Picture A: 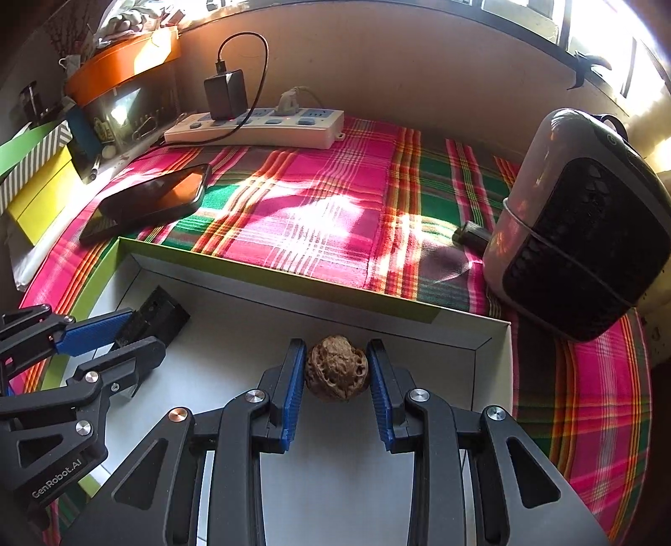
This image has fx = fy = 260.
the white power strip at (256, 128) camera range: 24.9cm
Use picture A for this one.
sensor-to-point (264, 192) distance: 20.6cm
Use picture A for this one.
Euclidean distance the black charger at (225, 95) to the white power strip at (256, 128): 7.2cm
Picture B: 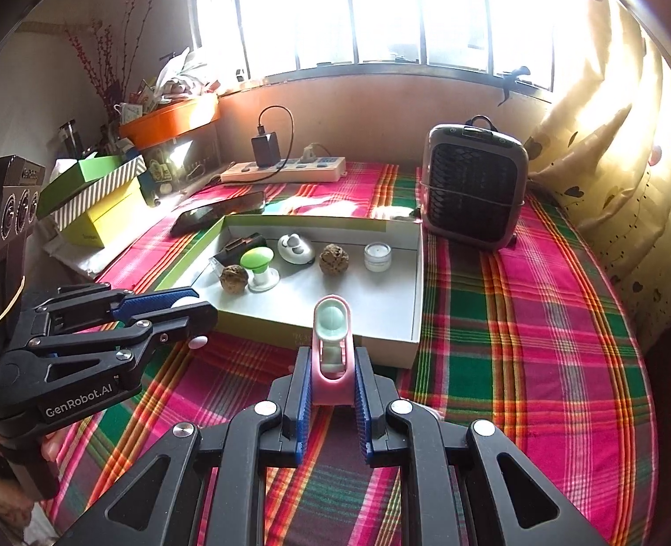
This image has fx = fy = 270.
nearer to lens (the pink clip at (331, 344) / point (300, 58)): The pink clip at (331, 344)
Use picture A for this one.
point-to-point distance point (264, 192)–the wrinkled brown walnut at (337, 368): 16.5cm
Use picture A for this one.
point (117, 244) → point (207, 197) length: 9.7cm
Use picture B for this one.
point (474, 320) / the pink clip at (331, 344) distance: 15.9cm
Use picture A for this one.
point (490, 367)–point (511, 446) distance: 5.9cm
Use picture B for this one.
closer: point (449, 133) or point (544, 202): Point (449, 133)
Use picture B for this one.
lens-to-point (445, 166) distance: 25.1cm
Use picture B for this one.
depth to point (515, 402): 15.0cm
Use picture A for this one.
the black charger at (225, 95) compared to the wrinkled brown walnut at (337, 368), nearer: The wrinkled brown walnut
